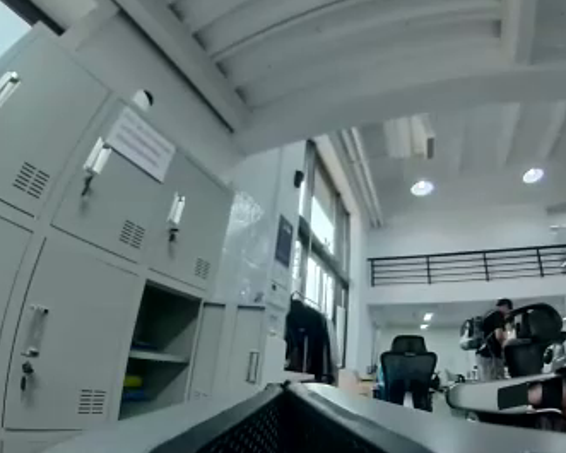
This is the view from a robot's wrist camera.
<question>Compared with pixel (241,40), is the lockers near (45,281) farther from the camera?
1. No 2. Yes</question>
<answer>1. No</answer>
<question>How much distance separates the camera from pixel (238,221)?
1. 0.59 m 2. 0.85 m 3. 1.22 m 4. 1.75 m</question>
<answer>3. 1.22 m</answer>
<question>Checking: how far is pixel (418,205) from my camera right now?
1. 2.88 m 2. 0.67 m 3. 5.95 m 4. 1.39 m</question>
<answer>3. 5.95 m</answer>
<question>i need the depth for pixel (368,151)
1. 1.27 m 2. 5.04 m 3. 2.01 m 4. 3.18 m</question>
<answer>2. 5.04 m</answer>
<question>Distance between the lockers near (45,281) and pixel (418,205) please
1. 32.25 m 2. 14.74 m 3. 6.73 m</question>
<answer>3. 6.73 m</answer>
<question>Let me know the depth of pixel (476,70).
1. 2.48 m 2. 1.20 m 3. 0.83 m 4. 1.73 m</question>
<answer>2. 1.20 m</answer>
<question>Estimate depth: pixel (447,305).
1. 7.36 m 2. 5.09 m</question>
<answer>2. 5.09 m</answer>
